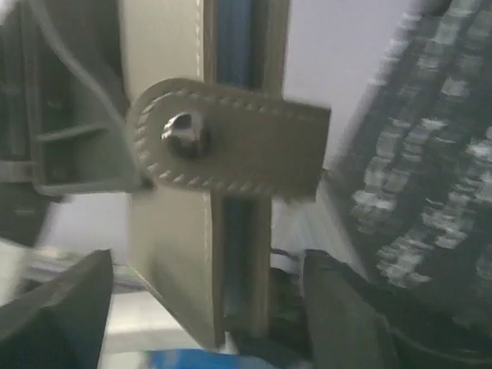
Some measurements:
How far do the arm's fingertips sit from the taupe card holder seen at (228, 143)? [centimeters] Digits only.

5.5

